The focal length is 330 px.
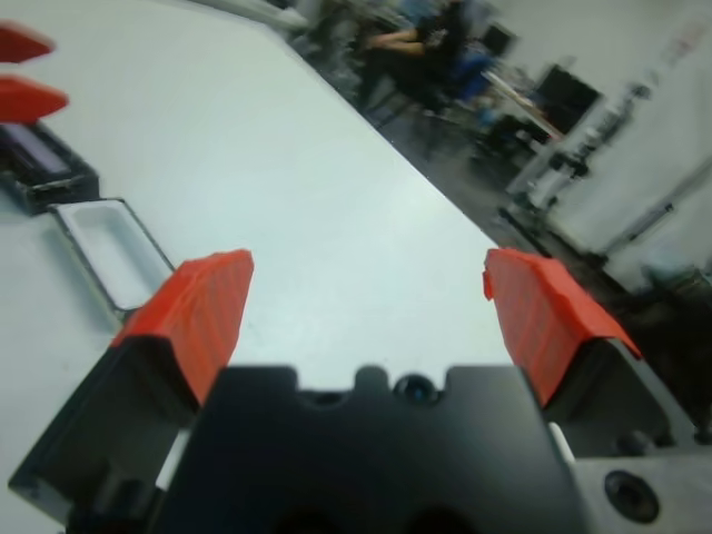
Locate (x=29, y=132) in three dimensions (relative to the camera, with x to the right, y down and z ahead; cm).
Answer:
(-26.6, -12.2, 25.2)

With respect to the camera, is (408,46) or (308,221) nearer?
(308,221)

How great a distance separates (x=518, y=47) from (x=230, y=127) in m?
4.341

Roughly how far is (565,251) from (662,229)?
2.252ft

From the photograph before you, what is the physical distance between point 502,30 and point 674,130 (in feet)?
7.057

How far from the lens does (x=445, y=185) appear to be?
107.69 inches

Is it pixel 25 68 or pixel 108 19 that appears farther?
pixel 108 19

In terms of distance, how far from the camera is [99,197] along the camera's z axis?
0.270 metres

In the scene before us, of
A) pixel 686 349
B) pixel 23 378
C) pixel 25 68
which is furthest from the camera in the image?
pixel 686 349

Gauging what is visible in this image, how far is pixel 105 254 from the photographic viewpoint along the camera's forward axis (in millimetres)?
244

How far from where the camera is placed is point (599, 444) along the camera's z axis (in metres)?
0.072

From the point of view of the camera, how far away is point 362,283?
368 millimetres

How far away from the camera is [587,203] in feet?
9.673

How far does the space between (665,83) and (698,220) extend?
1.105 meters

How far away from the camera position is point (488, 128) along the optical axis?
3799 mm

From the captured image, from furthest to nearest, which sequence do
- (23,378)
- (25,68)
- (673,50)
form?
(673,50) > (25,68) > (23,378)

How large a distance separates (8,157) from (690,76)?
149.83 inches

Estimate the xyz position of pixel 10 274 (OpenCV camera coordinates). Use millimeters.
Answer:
(-227, -9, 205)

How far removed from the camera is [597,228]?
2930mm

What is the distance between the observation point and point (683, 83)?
8.022ft

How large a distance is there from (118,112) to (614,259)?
3.435 m

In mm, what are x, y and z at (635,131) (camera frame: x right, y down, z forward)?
(2187, -1271, 2657)

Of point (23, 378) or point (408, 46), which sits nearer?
point (23, 378)
